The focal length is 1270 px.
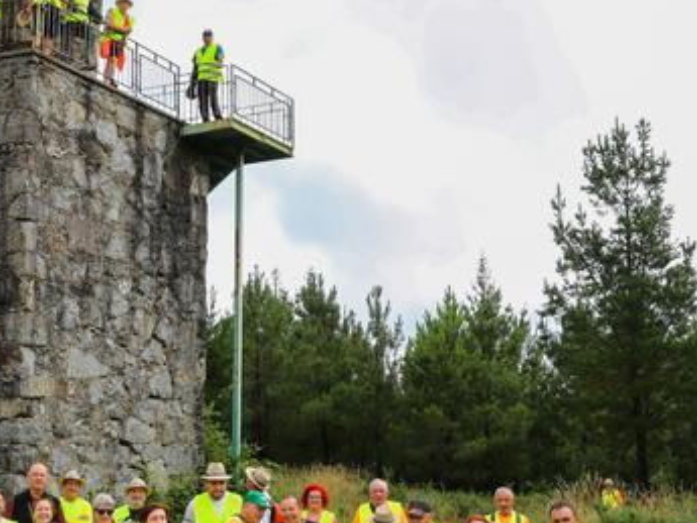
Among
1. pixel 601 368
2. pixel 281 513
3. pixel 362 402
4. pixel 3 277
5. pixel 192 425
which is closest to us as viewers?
pixel 281 513

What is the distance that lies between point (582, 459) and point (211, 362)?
337 inches

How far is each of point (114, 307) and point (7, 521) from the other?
6.11 metres

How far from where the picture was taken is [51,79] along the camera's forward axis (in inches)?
585

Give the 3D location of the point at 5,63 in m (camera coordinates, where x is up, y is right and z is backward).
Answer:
(2.33, -4.03, -14.72)

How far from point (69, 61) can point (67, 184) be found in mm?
1614

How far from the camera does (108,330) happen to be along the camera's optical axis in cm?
1554

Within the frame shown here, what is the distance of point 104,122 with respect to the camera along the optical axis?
15.8 metres

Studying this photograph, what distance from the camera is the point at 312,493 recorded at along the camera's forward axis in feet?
31.5

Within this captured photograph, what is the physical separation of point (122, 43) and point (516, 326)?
1787cm

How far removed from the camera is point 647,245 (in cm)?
2694

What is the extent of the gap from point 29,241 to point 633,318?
15.5 meters

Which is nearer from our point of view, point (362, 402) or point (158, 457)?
point (158, 457)

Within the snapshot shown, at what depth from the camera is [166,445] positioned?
16618 mm

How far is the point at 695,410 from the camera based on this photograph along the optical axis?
26.7 metres

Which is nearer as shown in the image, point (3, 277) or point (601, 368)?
point (3, 277)

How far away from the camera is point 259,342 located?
33.0 metres

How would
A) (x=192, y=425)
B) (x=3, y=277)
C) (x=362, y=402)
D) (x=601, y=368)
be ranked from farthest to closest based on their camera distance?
(x=362, y=402), (x=601, y=368), (x=192, y=425), (x=3, y=277)

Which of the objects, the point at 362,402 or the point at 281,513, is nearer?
the point at 281,513

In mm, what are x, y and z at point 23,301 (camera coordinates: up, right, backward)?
(-453, -3676, -14121)

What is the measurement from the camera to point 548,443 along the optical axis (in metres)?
30.1

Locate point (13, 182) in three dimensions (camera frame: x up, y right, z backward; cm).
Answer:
(92, -387, -1444)

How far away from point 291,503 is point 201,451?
8298 millimetres
